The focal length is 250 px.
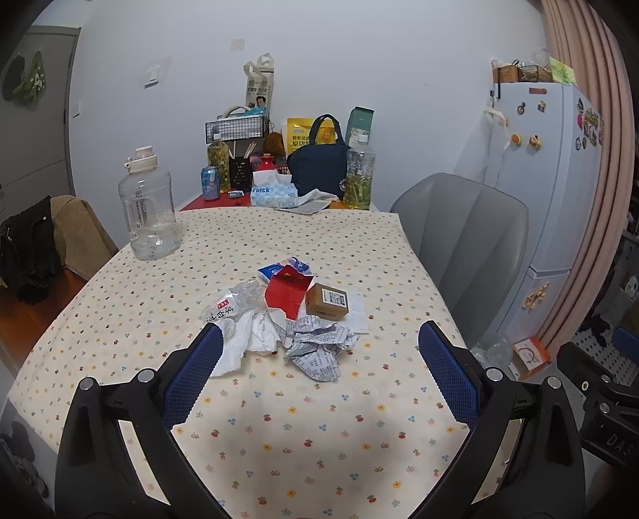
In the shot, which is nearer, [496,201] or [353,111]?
[496,201]

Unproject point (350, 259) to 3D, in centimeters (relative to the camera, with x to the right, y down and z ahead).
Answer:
(6.0, 0.8, 47.5)

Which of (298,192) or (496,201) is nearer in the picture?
(496,201)

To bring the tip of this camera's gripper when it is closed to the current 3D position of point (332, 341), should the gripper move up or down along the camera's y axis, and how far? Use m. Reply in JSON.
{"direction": "down", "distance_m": 0.046}

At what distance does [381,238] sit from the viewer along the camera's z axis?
56.8cm

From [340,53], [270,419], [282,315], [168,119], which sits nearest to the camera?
[270,419]

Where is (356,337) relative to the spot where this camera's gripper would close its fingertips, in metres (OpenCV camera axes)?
(0.037, 0.048, 0.106)

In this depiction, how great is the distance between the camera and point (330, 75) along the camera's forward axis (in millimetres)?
886

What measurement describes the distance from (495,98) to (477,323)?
1.153 meters

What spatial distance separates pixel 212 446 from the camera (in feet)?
0.520

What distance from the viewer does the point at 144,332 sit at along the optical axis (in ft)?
0.866

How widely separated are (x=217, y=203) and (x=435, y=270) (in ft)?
2.494

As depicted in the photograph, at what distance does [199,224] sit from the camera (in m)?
0.596

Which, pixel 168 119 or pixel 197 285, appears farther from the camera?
pixel 168 119

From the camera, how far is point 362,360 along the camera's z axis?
268 millimetres

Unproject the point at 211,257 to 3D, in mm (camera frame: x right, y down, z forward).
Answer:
(-214, 3, 453)

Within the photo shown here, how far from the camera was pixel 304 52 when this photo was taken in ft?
2.701

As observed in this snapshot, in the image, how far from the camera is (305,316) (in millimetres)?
275

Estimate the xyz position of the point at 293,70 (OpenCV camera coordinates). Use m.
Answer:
(-0.114, -0.831, 0.866)

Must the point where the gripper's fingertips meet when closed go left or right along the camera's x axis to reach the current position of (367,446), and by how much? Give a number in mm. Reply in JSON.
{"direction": "right", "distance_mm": 44}

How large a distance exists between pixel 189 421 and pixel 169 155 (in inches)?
48.83

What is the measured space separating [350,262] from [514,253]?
0.419 m

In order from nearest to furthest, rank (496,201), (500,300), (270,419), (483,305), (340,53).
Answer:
1. (270,419)
2. (500,300)
3. (483,305)
4. (496,201)
5. (340,53)

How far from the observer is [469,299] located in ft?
1.944

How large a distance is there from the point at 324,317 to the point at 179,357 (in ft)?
0.753

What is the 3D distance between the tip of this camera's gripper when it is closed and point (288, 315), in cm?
16.5

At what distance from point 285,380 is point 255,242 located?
1.111 ft
